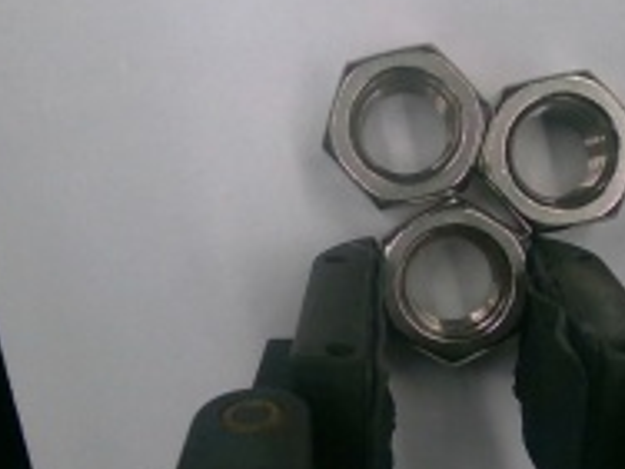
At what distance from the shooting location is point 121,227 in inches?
4.48

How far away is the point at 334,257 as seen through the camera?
10.1 centimetres

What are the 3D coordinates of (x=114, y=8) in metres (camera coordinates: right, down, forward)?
(-0.029, -0.034, 0.113)

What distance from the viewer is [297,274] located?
111 millimetres

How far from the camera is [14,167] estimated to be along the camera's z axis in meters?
0.12

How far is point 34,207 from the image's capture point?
0.12 m

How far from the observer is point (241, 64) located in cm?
11.1

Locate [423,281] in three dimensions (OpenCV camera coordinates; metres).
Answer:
(0.017, 0.007, 0.108)

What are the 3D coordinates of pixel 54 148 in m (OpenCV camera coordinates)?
(-0.039, -0.013, 0.115)

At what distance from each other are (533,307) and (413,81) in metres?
0.04

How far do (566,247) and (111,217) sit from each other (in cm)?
6.8

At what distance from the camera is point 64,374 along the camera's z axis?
115mm

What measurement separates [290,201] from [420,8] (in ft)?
0.11

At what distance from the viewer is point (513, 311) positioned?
0.297 ft

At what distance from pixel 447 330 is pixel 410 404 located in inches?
0.68

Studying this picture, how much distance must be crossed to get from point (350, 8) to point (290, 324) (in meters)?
0.05

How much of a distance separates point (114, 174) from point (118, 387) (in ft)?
0.11

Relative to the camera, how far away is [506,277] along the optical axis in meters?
0.10
